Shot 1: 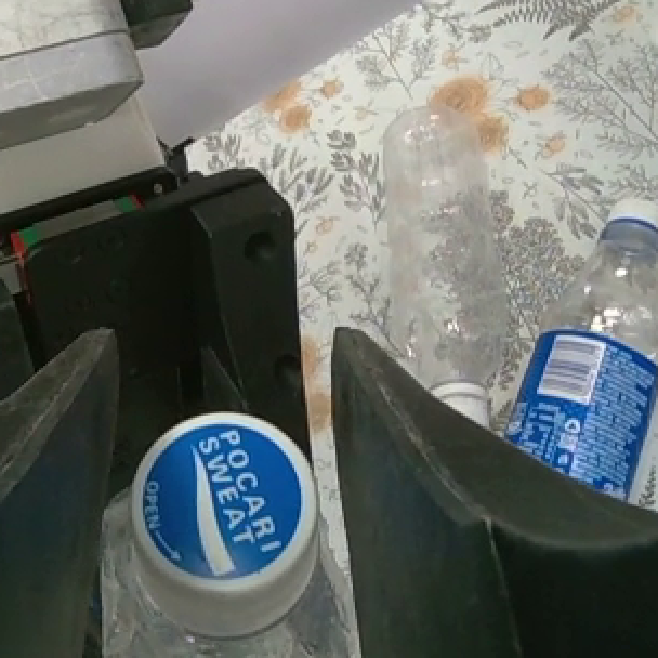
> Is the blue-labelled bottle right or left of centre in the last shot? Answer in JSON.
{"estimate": "right"}
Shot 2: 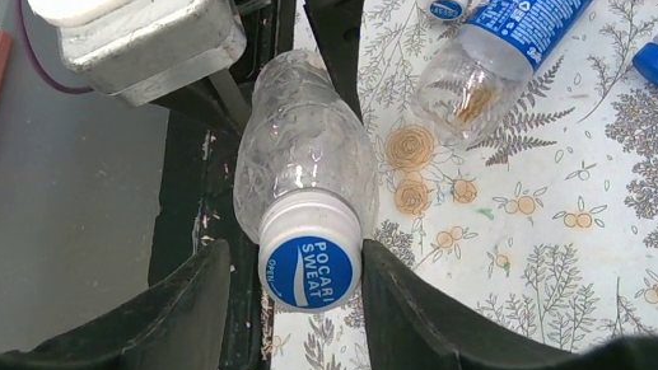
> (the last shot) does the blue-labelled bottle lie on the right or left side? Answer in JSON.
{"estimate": "right"}
